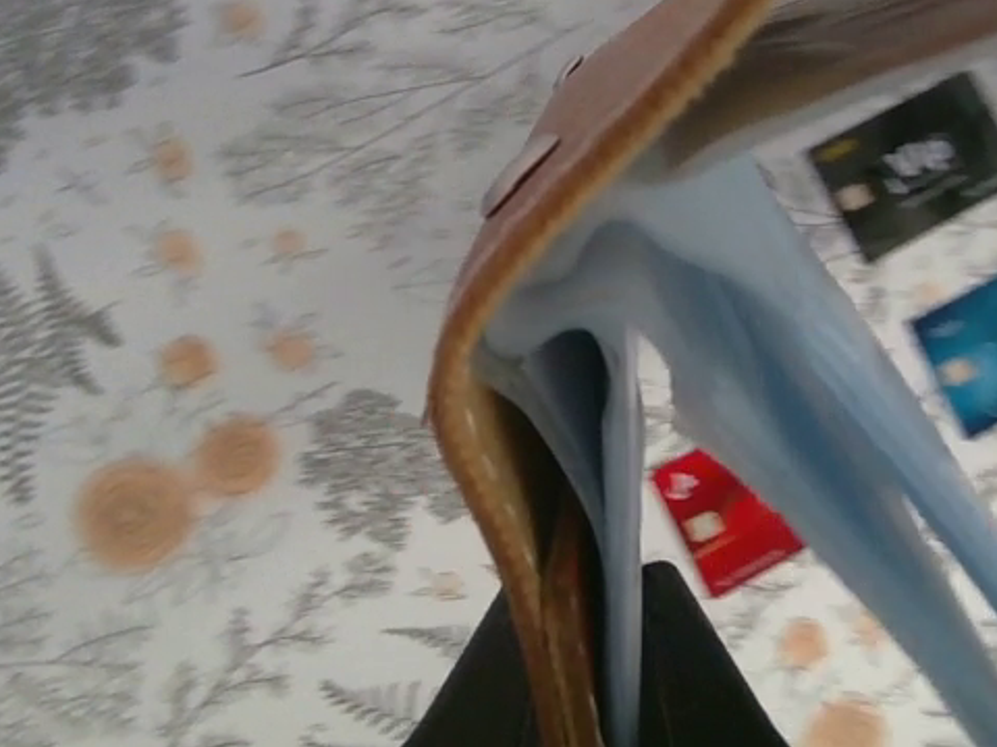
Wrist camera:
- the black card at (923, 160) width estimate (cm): 5.2
